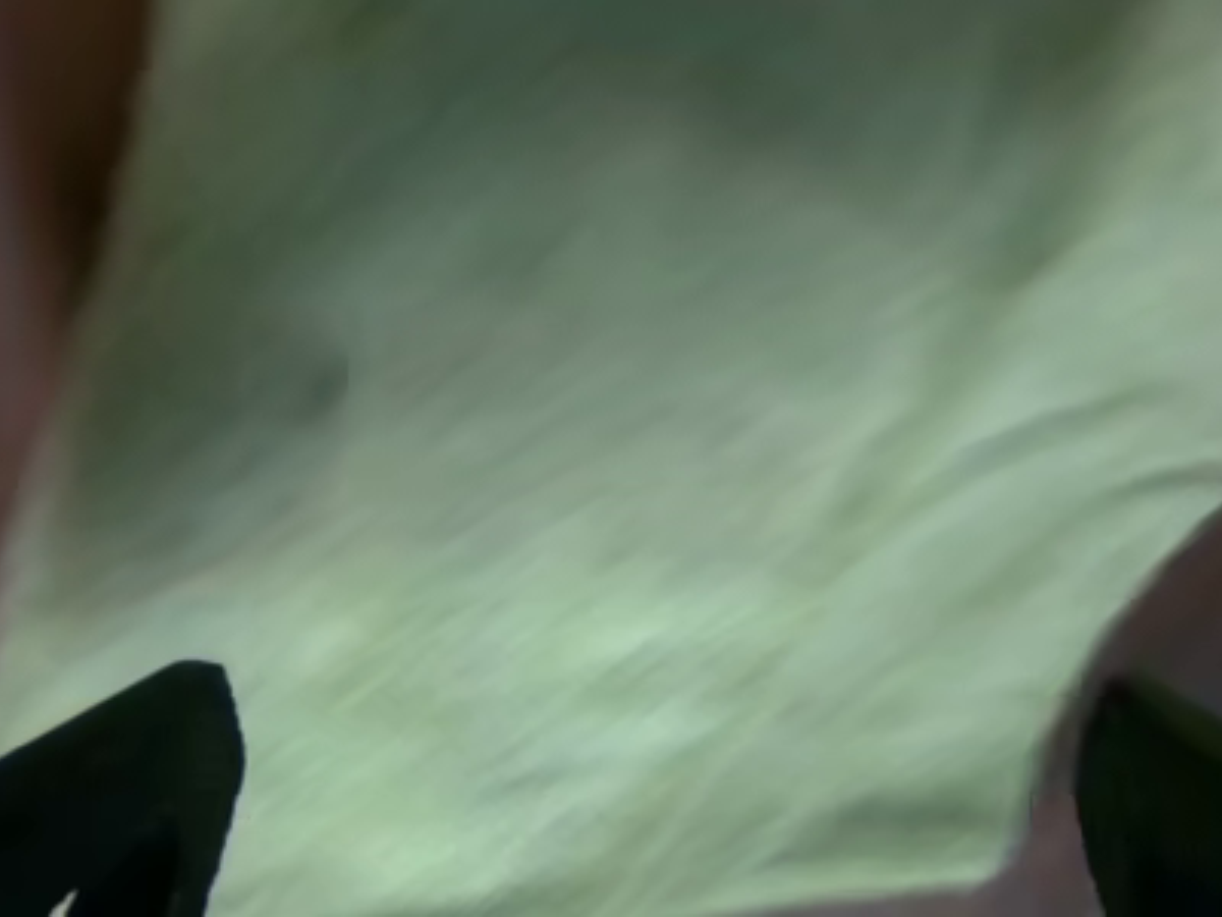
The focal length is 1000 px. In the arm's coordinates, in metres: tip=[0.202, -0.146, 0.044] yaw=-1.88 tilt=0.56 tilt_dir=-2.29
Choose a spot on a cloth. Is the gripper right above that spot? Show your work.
Cloth: at (786, 194)
Where the gripper would land: (433, 386)
Error right in the image ≈ 0.056 m
Error up in the image ≈ 0.016 m
Image right, in the arm's axes = (cos(yaw), sin(yaw)) = (cos(-1.88), sin(-1.88)) = (-0.304, -0.953)
Image up, in the arm's axes = (-sin(yaw), cos(yaw)) = (0.953, -0.304)
Move = error right · image right + error up · image up = 0.056 · (-0.304, -0.953) + 0.016 · (0.953, -0.304) = (-0.002, -0.058) m
Goal = tip + move = (0.202, -0.146) + (-0.002, -0.058) = (0.200, -0.204) m
Length of the move = √((-0.002)² + (-0.058)²) = 0.058 m
Lined up (within 0.02 m)? 0.058 ≥ 0.02, so no
